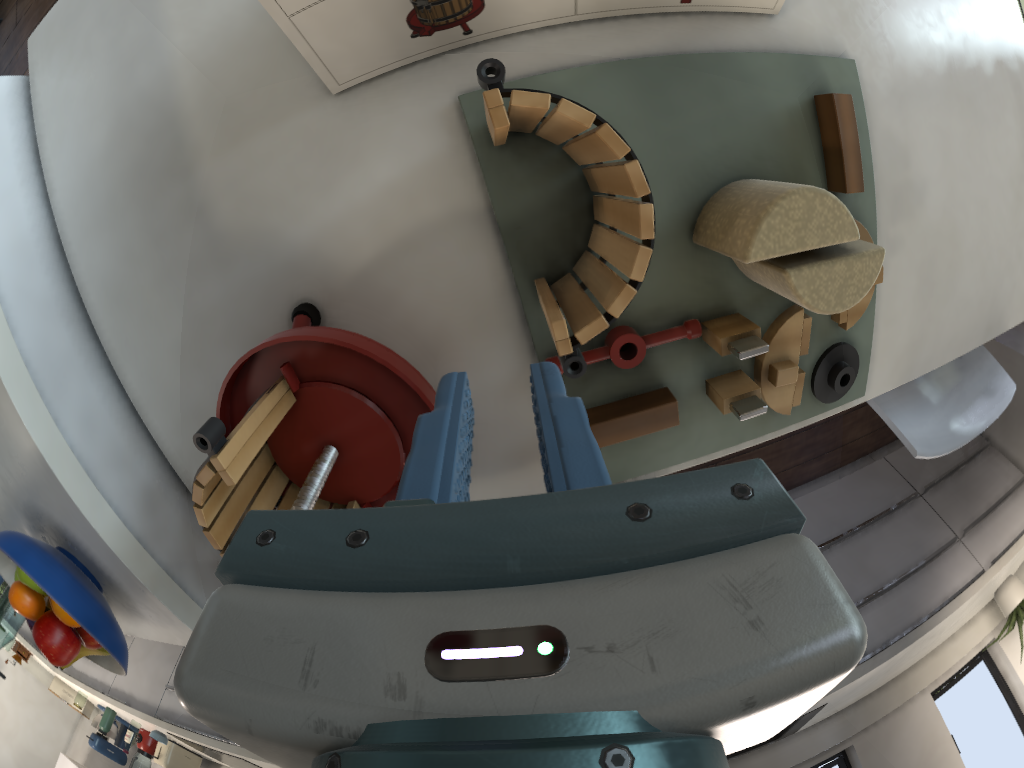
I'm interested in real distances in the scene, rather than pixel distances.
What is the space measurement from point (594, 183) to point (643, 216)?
0.097m

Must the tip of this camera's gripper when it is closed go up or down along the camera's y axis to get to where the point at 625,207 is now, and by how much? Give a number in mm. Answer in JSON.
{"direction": "up", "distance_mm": 113}

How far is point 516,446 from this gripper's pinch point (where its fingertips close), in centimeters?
29.0

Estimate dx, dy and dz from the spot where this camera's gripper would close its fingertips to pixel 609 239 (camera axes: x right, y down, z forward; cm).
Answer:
(7.4, -10.6, 12.2)

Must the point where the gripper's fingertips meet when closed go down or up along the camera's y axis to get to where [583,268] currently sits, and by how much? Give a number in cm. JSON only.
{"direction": "up", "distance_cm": 9.4}

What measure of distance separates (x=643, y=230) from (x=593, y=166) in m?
0.098

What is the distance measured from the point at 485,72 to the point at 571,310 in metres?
0.164

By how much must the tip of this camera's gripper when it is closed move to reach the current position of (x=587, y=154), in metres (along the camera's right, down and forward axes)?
(0.056, -0.158, 0.091)

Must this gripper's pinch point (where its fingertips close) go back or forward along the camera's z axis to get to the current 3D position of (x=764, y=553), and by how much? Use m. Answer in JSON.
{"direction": "back", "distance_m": 0.109}

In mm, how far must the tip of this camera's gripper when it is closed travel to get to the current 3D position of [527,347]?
234

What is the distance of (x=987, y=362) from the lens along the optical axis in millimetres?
455

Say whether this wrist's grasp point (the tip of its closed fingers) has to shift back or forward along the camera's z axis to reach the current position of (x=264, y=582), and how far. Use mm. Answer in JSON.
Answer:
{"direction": "back", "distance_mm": 103}

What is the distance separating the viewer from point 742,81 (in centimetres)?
27.0

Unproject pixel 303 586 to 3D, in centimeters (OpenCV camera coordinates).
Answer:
(-3.6, 3.5, 6.1)

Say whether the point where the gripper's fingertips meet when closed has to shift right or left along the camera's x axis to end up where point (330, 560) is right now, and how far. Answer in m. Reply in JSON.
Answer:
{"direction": "left", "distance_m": 0.028}

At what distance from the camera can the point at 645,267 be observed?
23.4 cm

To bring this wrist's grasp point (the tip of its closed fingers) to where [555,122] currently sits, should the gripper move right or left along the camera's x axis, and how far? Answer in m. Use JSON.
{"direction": "right", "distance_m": 0.030}

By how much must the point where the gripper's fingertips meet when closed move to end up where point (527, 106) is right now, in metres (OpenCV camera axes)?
(0.012, -0.149, 0.027)

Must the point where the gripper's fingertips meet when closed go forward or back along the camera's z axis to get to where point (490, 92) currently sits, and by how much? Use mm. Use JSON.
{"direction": "forward", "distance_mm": 22}

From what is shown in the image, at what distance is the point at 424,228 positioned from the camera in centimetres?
34.0
